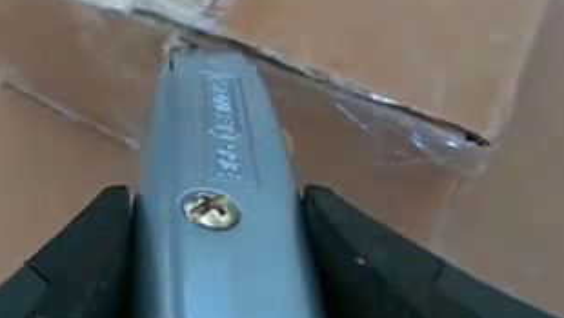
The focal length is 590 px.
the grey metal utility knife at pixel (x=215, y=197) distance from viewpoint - 9.0 cm
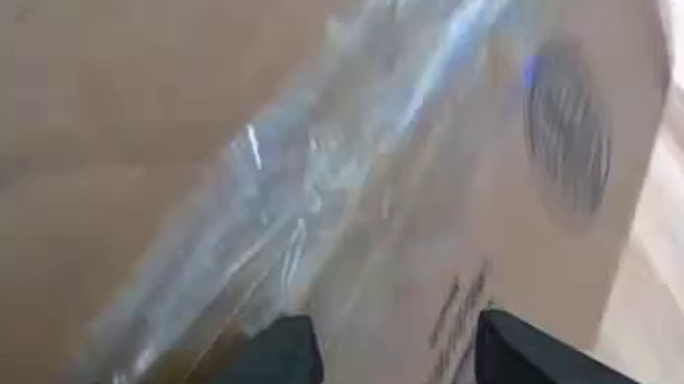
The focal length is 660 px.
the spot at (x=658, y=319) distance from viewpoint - 33.5 cm
